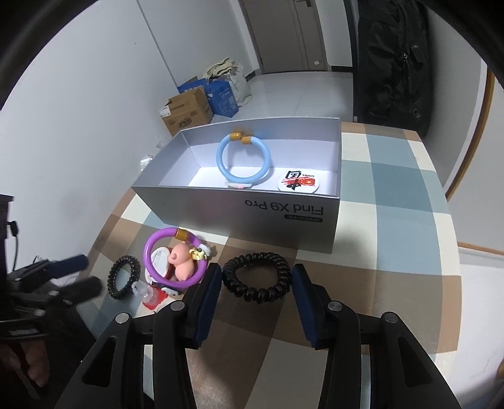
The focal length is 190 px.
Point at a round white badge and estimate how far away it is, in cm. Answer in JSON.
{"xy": [300, 181], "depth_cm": 18.2}
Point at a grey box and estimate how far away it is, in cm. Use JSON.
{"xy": [300, 144], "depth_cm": 17.6}
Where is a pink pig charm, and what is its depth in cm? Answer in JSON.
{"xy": [179, 257], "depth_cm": 14.7}
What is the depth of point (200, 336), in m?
0.063
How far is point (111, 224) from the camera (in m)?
0.234
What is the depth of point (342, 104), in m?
1.117
